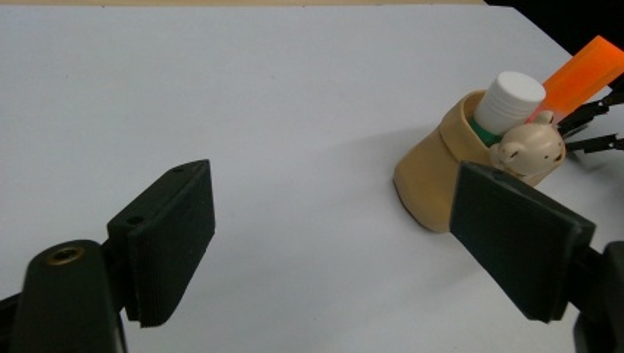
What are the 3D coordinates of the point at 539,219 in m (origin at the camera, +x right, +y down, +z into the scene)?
(0.054, 0.010, 0.075)

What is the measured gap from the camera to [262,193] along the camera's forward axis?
21.7 cm

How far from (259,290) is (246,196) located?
62mm

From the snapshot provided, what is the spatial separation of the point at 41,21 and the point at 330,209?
270 mm

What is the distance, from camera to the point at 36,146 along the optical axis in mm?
194

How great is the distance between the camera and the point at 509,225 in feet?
0.273

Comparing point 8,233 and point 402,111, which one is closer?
point 8,233

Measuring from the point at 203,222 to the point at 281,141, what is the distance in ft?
0.519

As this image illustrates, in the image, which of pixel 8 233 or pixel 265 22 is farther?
pixel 265 22

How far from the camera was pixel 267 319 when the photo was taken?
0.569ft

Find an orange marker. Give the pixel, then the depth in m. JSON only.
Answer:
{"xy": [585, 72], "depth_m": 0.182}

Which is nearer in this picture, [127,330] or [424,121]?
[127,330]

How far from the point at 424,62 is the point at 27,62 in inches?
14.11

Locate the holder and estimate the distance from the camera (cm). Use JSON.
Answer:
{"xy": [433, 177], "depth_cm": 20.8}

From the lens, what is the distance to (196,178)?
0.288 ft

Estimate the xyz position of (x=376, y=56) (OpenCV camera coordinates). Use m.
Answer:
(0.068, -0.129, 0.341)

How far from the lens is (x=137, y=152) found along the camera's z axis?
0.209 meters

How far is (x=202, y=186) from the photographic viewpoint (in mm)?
91

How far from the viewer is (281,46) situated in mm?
310

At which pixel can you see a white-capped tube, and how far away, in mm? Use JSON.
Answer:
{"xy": [511, 94], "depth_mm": 164}
